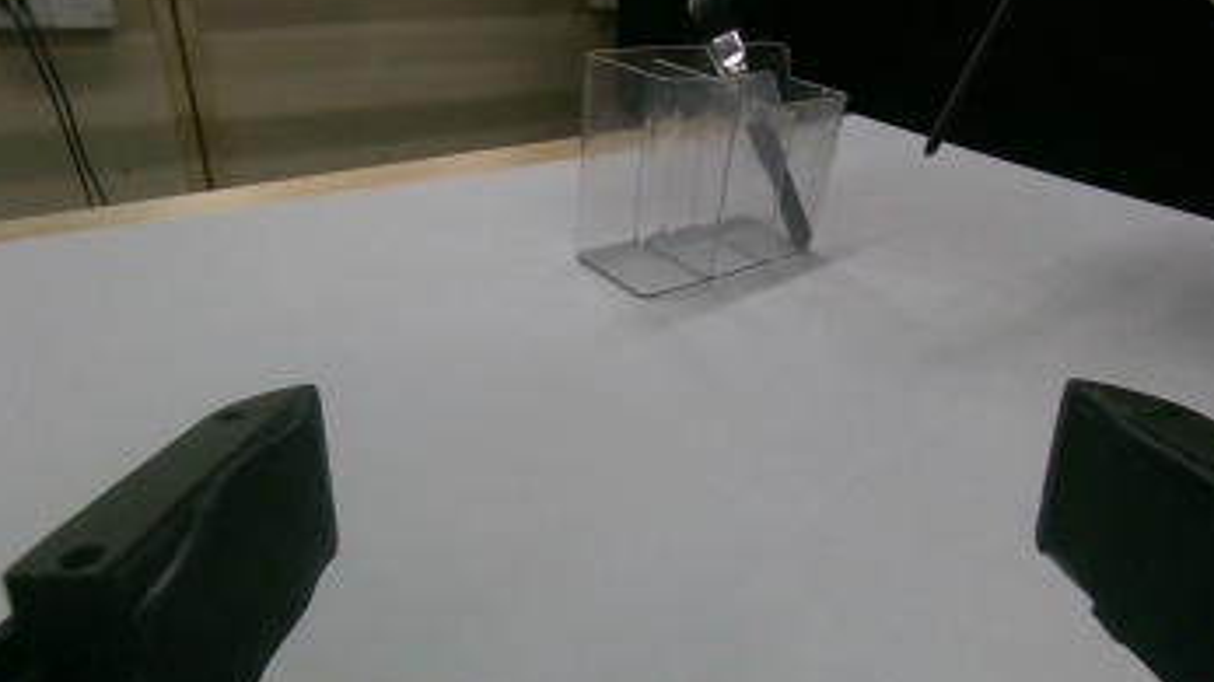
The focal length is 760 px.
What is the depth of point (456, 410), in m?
0.272
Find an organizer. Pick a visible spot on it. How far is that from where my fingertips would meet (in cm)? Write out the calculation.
Where the fingertips would meet: at (674, 414), depth ≈ 11.4 cm
Organizer: at (708, 145), depth ≈ 33.2 cm
Forward = object depth − fingertip depth = 33.2 − 11.4 = 21.8 cm
Right of the fingertips ≈ 3.4 cm
Down from the fingertips ≈ -10.4 cm
Straight-line distance = √(forward² + right² + down²) = √(21.8² + 3.4² + (-10.4)²) = 24.4 cm
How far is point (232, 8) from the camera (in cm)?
127.8
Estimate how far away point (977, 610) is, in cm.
21.3
